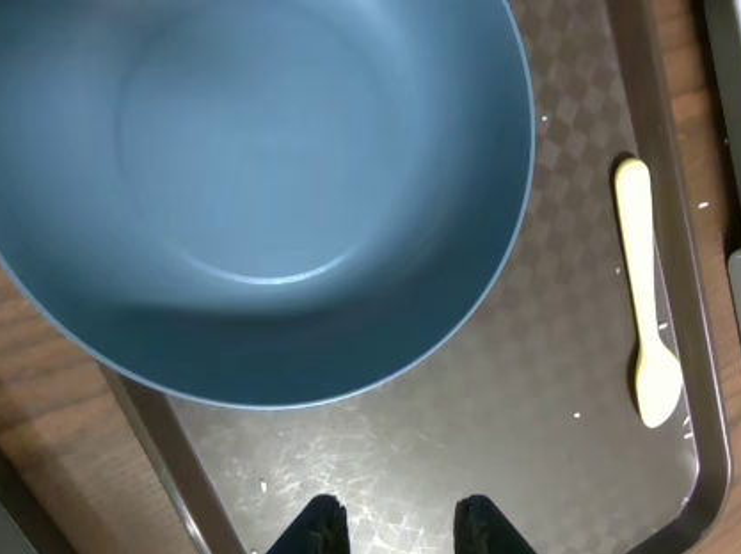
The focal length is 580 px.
> Operator question: is the spoon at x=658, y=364 to the gripper's left in this view?
(a) No
(b) Yes
(a) No
